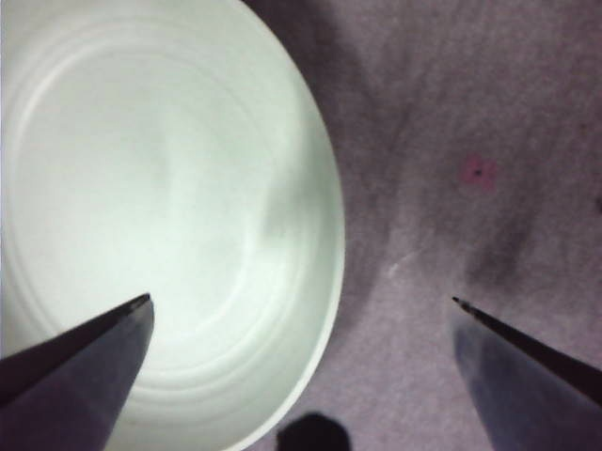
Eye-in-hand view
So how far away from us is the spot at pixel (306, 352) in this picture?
About 15.7 centimeters
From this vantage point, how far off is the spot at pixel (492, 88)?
About 13.9 centimeters
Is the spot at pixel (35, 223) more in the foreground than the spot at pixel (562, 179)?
No
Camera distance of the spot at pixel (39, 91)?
About 20.0 centimeters
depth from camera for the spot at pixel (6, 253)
About 22.2 centimeters
